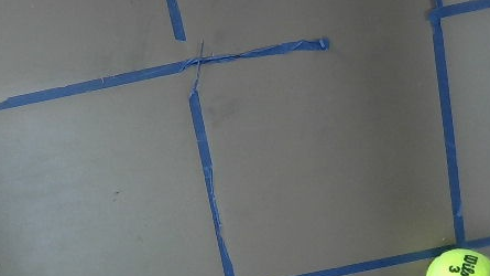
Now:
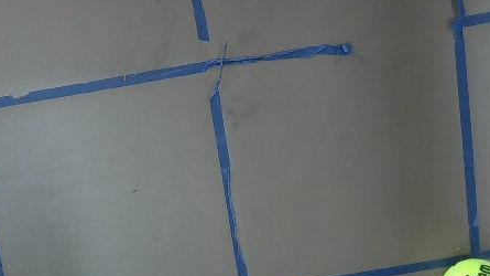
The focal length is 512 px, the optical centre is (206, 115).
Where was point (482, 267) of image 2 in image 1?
[467, 257]
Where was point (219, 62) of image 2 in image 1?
[197, 61]
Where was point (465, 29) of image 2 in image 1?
[442, 19]
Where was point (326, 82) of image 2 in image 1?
[305, 77]
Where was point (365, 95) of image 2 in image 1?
[344, 89]
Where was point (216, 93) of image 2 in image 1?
[195, 92]
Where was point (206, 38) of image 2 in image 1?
[182, 37]
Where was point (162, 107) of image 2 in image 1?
[141, 108]
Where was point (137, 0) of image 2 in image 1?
[111, 2]
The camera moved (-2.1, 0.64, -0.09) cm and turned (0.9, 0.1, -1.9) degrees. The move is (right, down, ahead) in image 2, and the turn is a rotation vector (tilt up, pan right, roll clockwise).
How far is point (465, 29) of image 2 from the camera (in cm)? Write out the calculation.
Match in image 1: (442, 19)
Lens distortion: small
With the camera's turn undone = (442, 19) rotated by (-0.9, -0.1, 1.9) degrees = (443, 35)
Shift in x = 443 - 465 = -22 px
Pixels from centre = 443 - 206 = 237 px
Depth = (focal length * move right - pixels from centre * move ahead) / shift = (512 * (-2.1) - 237 * (-0.09)) / (-22) = (-1075.2 - (-21.33)) / (-22) = -1053.87 / (-22) = 47.9 cm
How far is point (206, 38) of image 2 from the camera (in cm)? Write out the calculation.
Match in image 1: (182, 37)
Lens distortion: small
With the camera's turn undone = (182, 37) rotated by (-0.9, -0.1, 1.9) degrees = (184, 44)
Shift in x = 184 - 206 = -22 px
Pixels from centre = 184 - 206 = -22 px
Depth = (focal length * move right - pixels from centre * move ahead) / shift = (512 * (-2.1) - (-22) * (-0.09)) / (-22) = (-1075.2 - 1.98) / (-22) = -1077.18 / (-22) = 49.0 cm
